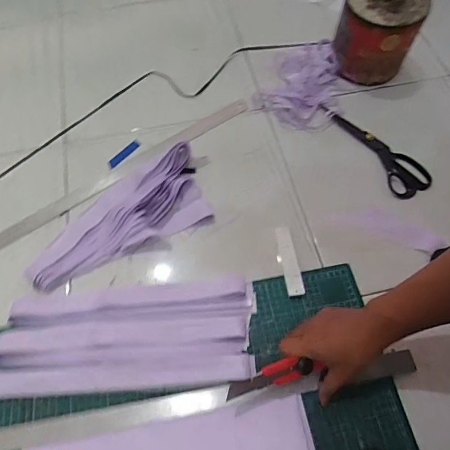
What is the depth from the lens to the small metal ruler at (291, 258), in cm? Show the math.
Edge pixels: (279, 227), (297, 296)
Real size across the view: about 11.6 cm
Size in pixels = sqrt((297 - 279)^2 + (296 - 227)^2) = 71 px
Focal length: about 400 px
Distance from the camera = focal length * real size / size in pixels = 400 * 11.6 / 71 = 65.4 cm
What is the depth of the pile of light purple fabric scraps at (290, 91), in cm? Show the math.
Edge pixels: (310, 45), (310, 130)
Real size across the view: about 17.6 cm
Size in pixels = 130 - 45 = 85 px
Distance from the camera = focal length * real size / size in pixels = 400 * 17.6 / 85 = 82.8 cm
